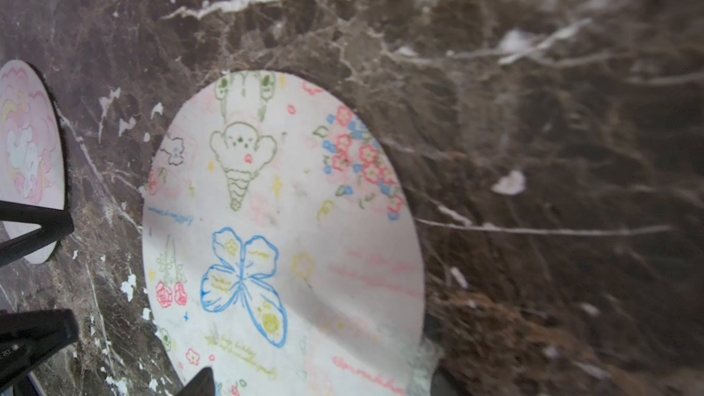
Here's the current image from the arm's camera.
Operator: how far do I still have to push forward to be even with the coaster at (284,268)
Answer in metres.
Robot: Roughly 0.038 m ahead of the tips.
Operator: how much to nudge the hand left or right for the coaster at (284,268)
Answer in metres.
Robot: Approximately 0.022 m to the left.
